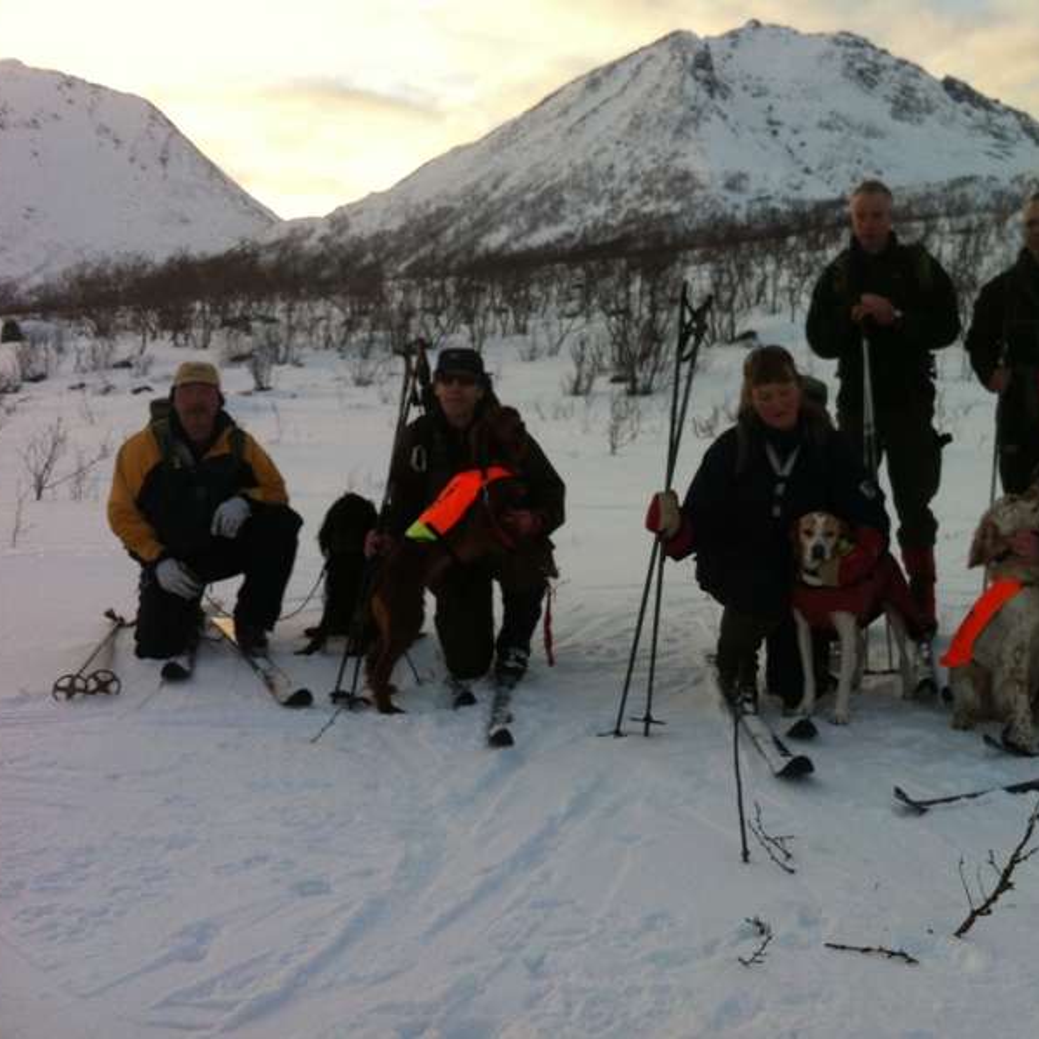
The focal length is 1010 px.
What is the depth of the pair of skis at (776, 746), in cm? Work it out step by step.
Edge pixels: (739, 713), (810, 774)
True size ≈ 35.5 cm
Size in pixels = √((810 − 739)² + (774 − 713)²) = 94 px
Depth = focal length × true size / size in pixels = 1010 × 35.5 / 94 = 381.4 cm
